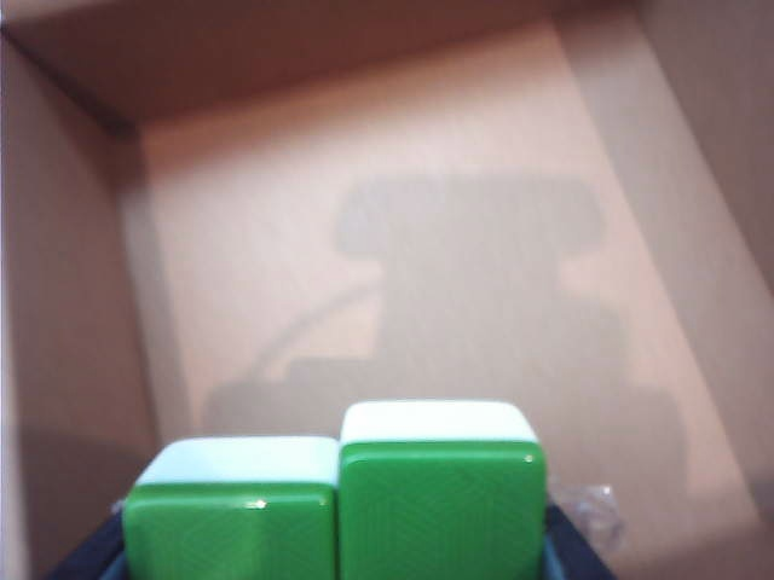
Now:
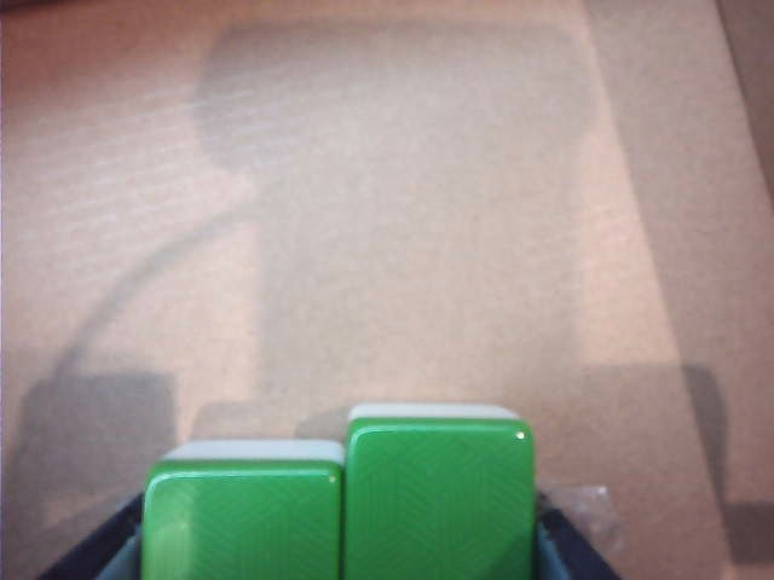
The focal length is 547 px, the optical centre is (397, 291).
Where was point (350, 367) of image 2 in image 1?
hidden
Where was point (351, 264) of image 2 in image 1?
hidden
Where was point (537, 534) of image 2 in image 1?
on the gripper
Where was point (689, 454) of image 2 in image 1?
out of view
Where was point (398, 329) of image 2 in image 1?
hidden
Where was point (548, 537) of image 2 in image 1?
on the gripper
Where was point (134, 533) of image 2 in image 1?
on the gripper
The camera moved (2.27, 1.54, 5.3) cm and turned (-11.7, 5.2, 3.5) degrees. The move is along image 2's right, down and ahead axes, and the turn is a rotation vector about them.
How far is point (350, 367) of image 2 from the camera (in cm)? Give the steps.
Match in image 1: hidden, so can't triangulate
Depth by eye ≈ 11.4 cm
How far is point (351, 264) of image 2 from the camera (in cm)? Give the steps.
Match in image 1: hidden, so can't triangulate
Depth by eye ≈ 11.5 cm
